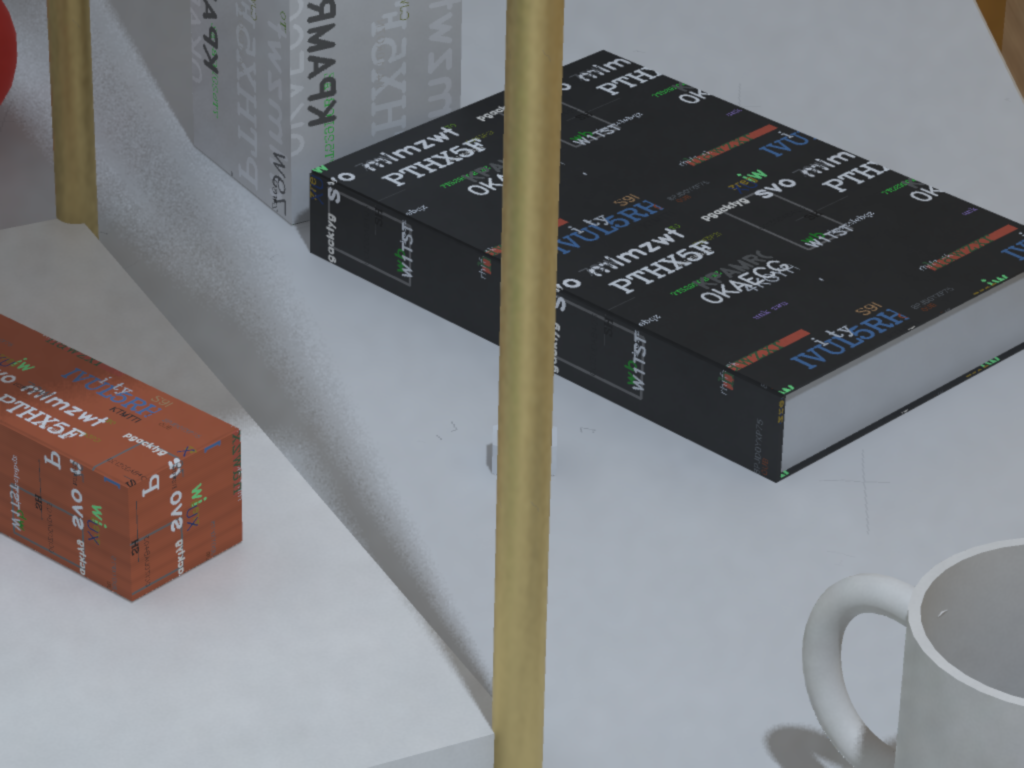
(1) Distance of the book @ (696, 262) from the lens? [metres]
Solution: 1.18 meters
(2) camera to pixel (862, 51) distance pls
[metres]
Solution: 1.39 meters
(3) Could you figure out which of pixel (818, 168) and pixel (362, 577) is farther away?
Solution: Pixel (818, 168)
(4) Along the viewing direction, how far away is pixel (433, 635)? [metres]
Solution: 1.02 meters
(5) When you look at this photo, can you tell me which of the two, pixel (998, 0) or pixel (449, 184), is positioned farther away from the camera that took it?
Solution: Pixel (998, 0)
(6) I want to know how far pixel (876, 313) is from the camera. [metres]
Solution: 1.15 meters
